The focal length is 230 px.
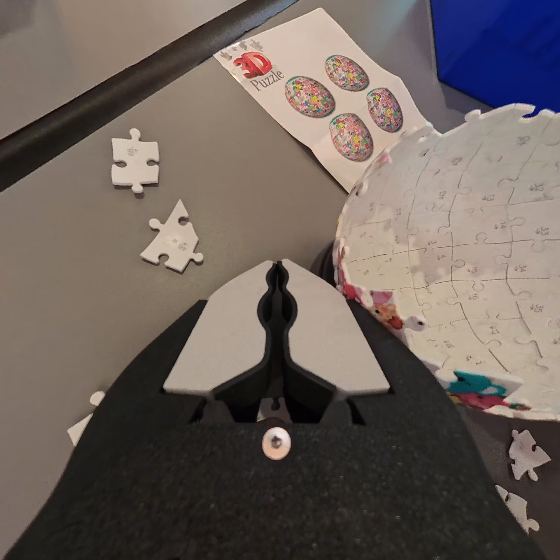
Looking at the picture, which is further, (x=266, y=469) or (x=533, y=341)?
(x=533, y=341)

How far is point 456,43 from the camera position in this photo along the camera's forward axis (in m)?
0.250

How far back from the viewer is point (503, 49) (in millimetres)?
232

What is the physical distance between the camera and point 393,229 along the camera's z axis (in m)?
0.141

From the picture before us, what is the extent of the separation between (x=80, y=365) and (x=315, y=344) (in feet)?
0.378

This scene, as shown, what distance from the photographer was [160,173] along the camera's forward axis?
14.7 centimetres

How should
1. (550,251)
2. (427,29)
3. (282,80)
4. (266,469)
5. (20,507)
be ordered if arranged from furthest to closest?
1. (427,29)
2. (282,80)
3. (550,251)
4. (20,507)
5. (266,469)

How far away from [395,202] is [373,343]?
0.297 feet

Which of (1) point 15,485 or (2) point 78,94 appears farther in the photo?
(2) point 78,94

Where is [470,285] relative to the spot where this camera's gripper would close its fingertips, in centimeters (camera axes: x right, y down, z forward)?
(11.8, 1.3, 0.0)

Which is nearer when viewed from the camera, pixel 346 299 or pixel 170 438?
pixel 170 438

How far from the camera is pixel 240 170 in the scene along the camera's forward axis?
0.165m

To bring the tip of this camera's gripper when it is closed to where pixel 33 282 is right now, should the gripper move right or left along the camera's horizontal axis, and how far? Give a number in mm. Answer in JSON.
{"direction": "left", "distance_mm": 119}

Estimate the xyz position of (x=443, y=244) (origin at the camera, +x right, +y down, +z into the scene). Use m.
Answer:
(0.103, -0.022, 0.148)

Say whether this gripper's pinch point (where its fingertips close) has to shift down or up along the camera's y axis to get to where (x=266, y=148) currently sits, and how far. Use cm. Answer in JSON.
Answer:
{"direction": "up", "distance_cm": 8.9}

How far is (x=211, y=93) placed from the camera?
0.173 meters

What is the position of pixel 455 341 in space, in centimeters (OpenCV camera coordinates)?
(9.8, 3.4, 13.1)

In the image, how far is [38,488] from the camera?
9.9 centimetres

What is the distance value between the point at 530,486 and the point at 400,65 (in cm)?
39.6

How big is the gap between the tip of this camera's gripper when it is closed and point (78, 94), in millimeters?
160

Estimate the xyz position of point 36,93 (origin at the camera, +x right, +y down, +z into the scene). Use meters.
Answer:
(-0.142, -0.109, 0.137)

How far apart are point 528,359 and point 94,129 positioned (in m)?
0.263

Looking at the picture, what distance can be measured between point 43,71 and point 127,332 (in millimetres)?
166

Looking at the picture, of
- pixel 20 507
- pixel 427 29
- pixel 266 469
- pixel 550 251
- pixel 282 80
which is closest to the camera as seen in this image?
pixel 266 469

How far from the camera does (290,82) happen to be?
0.655ft

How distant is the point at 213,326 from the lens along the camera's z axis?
8.3cm

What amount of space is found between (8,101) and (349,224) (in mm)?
200
